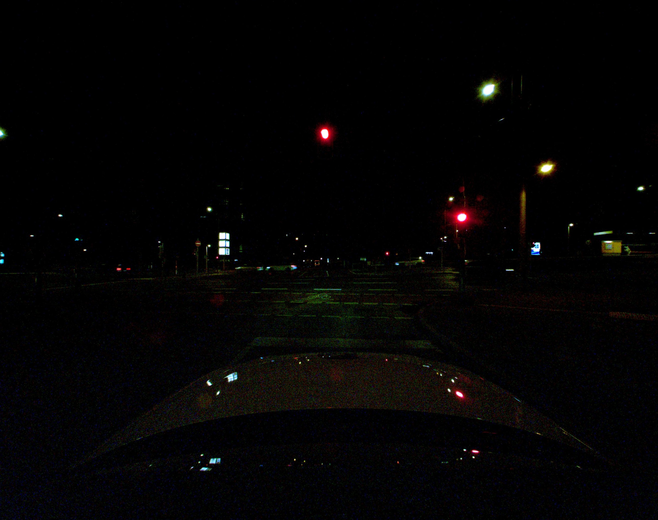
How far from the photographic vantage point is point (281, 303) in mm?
8935

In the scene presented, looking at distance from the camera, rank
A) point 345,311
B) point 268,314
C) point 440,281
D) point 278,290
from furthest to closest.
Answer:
point 440,281 > point 278,290 > point 345,311 > point 268,314

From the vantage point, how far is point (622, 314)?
5887mm

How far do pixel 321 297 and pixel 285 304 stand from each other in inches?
78.3

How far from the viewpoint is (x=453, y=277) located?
18986 mm

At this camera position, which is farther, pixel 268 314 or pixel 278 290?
pixel 278 290

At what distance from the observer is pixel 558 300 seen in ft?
26.6

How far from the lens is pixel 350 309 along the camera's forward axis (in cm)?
792

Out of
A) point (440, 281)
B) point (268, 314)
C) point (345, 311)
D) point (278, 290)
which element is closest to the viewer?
point (268, 314)

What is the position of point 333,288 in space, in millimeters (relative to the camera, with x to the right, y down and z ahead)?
(-25, 1659, 13828)

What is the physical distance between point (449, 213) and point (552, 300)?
146ft

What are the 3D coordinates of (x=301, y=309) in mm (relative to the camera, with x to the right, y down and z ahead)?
(-1037, 1602, 7914)

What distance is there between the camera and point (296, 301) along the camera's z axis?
9.48 meters

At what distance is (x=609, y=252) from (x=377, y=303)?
4093 centimetres

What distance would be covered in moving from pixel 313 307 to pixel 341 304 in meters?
1.05

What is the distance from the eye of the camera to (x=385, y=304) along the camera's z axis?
881 centimetres

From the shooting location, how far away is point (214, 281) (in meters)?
20.8

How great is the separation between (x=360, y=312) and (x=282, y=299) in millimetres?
3741

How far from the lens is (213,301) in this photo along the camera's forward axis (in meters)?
9.47

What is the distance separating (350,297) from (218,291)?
6.95 metres

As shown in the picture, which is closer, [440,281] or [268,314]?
[268,314]

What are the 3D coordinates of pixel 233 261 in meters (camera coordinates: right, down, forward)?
(-22.39, 0.63, 54.97)
